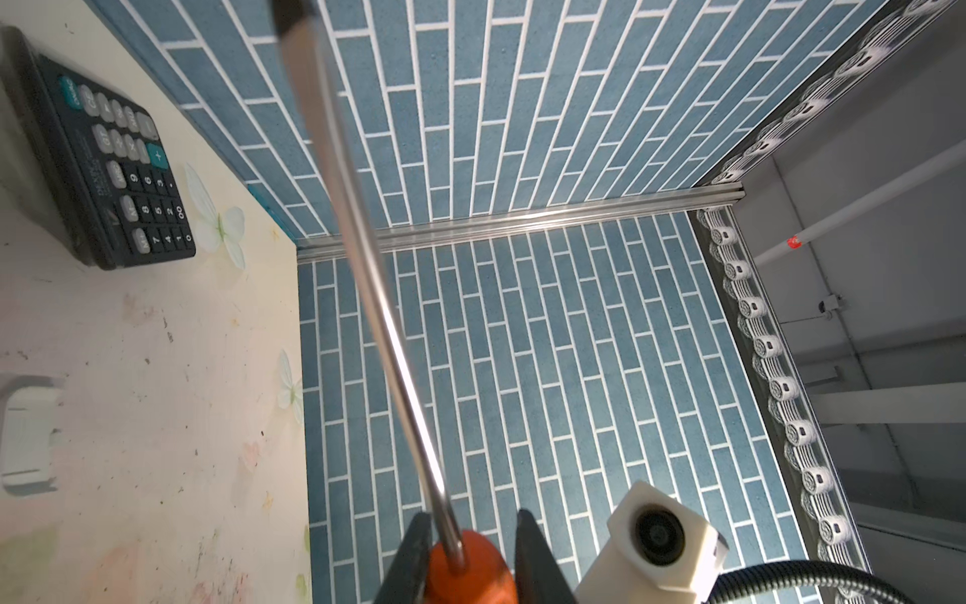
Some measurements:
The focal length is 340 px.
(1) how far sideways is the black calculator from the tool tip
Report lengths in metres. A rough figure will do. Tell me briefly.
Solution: Maybe 0.25 m left.
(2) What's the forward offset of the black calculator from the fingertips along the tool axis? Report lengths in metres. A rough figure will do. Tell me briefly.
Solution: Looks like 0.20 m.
